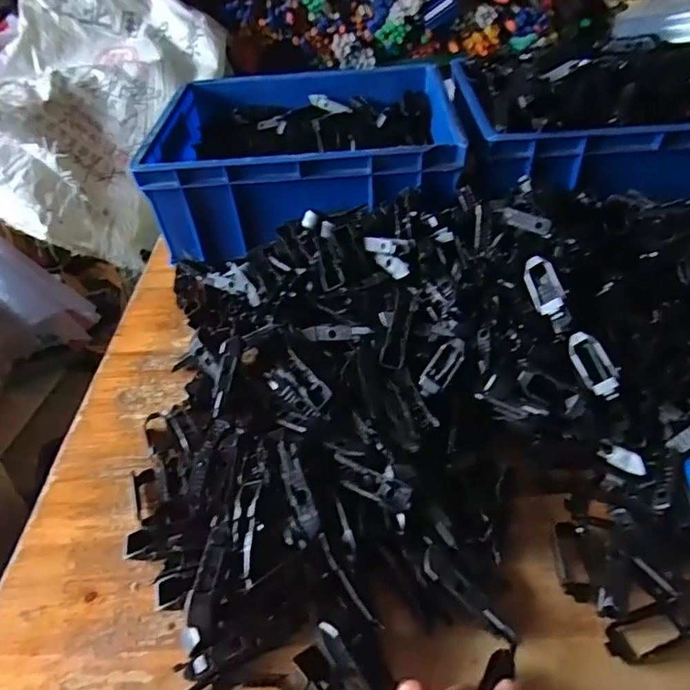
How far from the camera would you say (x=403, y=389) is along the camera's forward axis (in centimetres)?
42.1

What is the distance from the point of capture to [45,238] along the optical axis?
1261 mm

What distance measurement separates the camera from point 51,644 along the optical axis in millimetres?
333

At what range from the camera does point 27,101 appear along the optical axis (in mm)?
1264

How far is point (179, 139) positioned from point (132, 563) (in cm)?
50.1

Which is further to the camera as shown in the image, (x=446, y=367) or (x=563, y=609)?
(x=446, y=367)

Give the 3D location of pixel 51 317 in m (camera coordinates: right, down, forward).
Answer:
(-0.707, -0.066, 1.292)

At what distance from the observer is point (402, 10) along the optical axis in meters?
1.717

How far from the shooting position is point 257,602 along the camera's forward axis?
32.2 centimetres

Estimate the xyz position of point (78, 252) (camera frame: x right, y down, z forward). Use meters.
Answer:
(-0.658, -0.227, 1.325)

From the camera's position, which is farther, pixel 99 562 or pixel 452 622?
pixel 99 562

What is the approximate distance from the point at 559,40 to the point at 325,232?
1.688 metres

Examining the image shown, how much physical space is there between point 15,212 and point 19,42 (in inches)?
20.77

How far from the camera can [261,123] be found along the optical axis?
0.700 m

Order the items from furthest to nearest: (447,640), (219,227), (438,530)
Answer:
1. (219,227)
2. (438,530)
3. (447,640)

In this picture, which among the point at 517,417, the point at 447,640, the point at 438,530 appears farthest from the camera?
the point at 517,417

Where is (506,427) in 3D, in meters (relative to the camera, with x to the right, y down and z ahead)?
(0.122, 0.063, 0.407)

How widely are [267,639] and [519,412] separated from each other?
8.92 inches

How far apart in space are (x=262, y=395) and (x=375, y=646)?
0.209 meters

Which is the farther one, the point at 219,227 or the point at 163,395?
the point at 219,227

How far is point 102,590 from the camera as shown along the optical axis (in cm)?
35.6

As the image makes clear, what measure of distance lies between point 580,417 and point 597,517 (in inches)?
2.63

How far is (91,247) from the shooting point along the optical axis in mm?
1317
